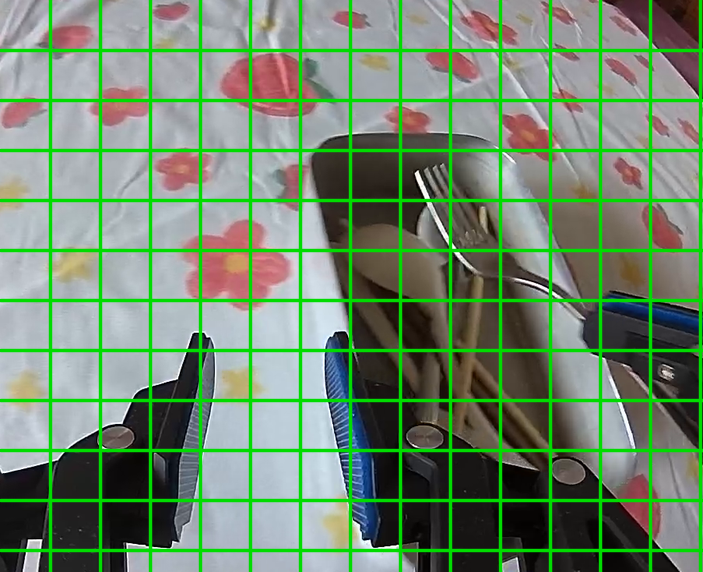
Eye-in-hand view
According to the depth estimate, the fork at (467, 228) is 0.208 m from the camera.
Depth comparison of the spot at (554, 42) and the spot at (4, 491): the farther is the spot at (554, 42).
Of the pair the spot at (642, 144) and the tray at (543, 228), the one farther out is the spot at (642, 144).
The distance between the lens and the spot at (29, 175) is 0.245 m.
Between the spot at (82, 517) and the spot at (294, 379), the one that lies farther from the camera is the spot at (294, 379).
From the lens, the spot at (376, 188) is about 0.276 m away.
